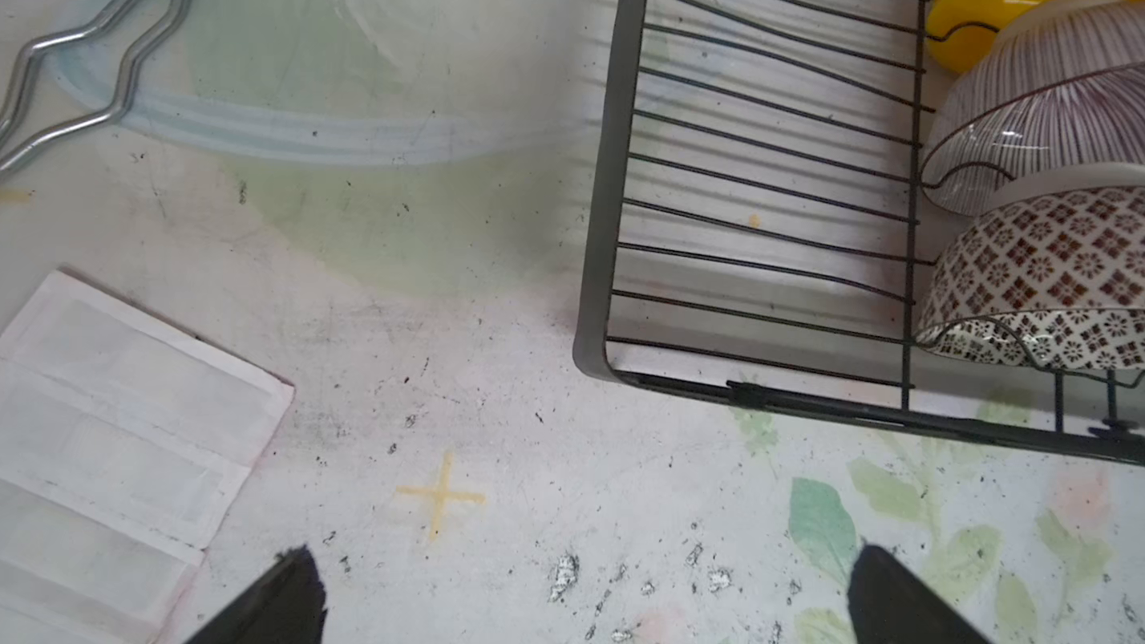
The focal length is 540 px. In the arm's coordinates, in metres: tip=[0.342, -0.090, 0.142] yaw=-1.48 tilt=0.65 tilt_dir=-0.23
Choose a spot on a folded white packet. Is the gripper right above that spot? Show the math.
Folded white packet: at (63, 478)
Going straight down, the gripper lands at: (511, 459)
Offset right in the picture ≈ -0.151 m
Offset up in the picture ≈ 0.001 m
Picture right, in the arm's axes = (cos(yaw), sin(yaw)) = (cos(-1.48), sin(-1.48)) = (0.091, -0.996)
Picture up, in the arm's axes = (-sin(yaw), cos(yaw)) = (0.996, 0.091)
Move = offset right * picture right + offset up * picture up = -0.151 * (0.091, -0.996) + 0.001 * (0.996, 0.091) = (-0.013, 0.150) m
Target = tip + move = (0.342, -0.090) + (-0.013, 0.150) = (0.329, 0.060) m
Distance to move = sqrt((-0.013)^2 + 0.150^2) = 0.151 m
Lined up (within 0.02 m)? 0.151 >= 0.02, so no
